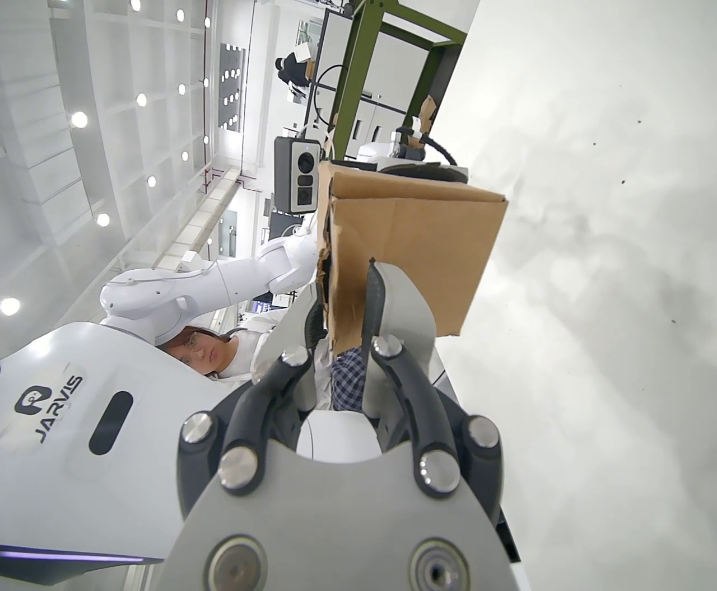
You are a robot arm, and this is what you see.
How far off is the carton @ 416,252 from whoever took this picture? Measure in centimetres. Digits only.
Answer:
14.5
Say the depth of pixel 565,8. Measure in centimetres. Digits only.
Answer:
26.9
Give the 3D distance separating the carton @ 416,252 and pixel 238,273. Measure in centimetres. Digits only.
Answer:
45.1
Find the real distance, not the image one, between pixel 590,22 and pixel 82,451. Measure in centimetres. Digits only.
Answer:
68.7
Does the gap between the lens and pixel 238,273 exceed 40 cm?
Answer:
yes
